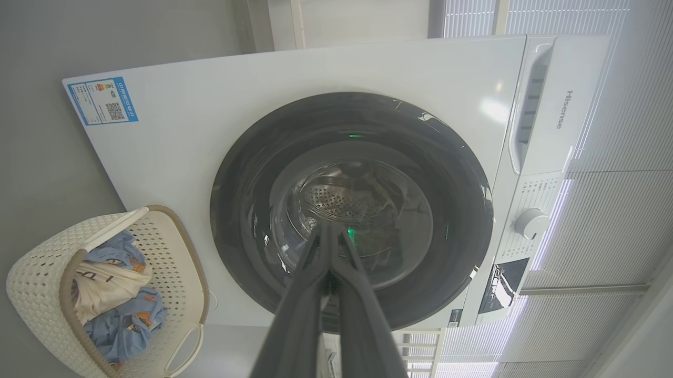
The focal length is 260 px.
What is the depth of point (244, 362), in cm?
102.7
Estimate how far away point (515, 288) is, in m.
0.561
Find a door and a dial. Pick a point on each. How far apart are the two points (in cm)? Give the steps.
Door: at (236, 173), depth: about 41.4 cm
Dial: at (528, 223), depth: about 45.5 cm
Gap across the image: about 51.3 cm
Depth gap = 45.5 - 41.4 = 4.1 cm
Distance = sqrt(gap across the image^2 + depth gap^2) = sqrt(51.3^2 + 4.1^2) = 51.5 cm
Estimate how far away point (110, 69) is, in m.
0.492
